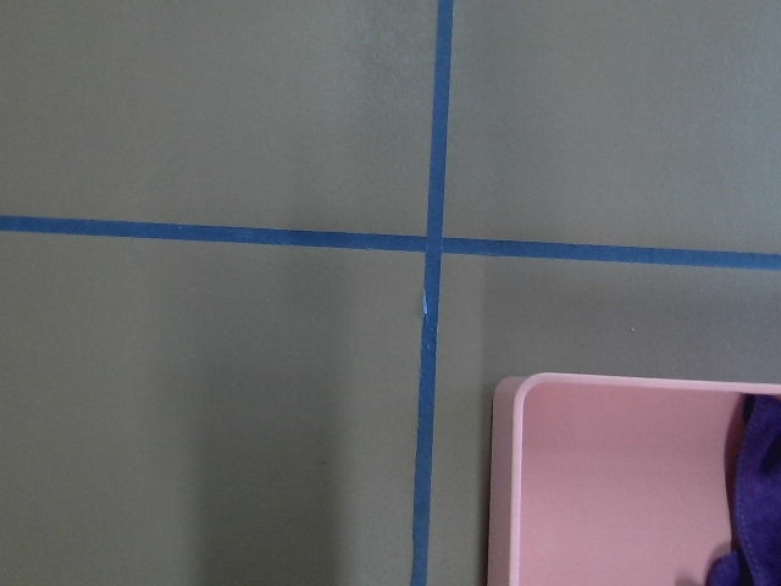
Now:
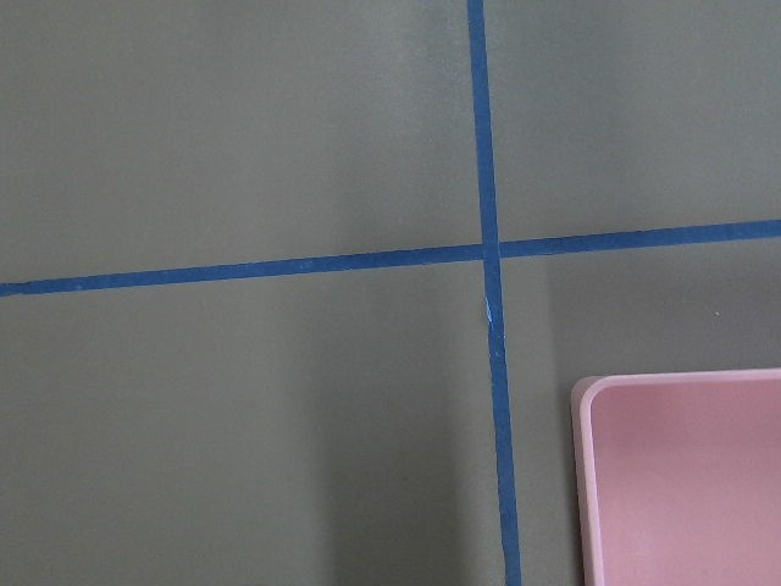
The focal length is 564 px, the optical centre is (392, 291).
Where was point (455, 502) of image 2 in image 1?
[370, 489]
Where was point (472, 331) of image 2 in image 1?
[407, 321]
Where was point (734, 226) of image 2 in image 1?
[656, 251]
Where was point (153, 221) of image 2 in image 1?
[79, 166]
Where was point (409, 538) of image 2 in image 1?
[319, 523]
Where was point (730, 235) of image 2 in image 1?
[652, 258]
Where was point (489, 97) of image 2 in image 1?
[450, 94]
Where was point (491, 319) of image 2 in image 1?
[426, 311]
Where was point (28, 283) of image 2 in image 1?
out of view
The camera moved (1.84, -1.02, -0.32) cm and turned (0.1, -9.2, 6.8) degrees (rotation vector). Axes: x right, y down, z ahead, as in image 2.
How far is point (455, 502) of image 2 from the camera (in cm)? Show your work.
Same point in image 1: (370, 489)
Lens distortion: small
With the camera's turn undone = (370, 489) rotated by (-0.1, 9.2, -6.8) degrees = (485, 488)
Disparity in x = 485 - 455 = 30 px
Pixels from centre = 485 - 392 = 93 px
Depth = (focal length * move right - pixels from centre * move ahead) / disparity = (564 * 1.84 - 93 * (-0.32)) / 30 = (1037.76 - (-29.76)) / 30 = 1067.52 / 30 = 35.6 cm
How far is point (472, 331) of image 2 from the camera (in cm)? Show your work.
Same point in image 1: (407, 321)
Lens distortion: small
With the camera's turn undone = (407, 321) rotated by (-0.1, 9.2, -6.8) degrees = (502, 315)
Disparity in x = 502 - 472 = 30 px
Pixels from centre = 502 - 392 = 110 px
Depth = (focal length * move right - pixels from centre * move ahead) / disparity = (564 * 1.84 - 110 * (-0.32)) / 30 = (1037.76 - (-35.2)) / 30 = 1072.96 / 30 = 35.8 cm
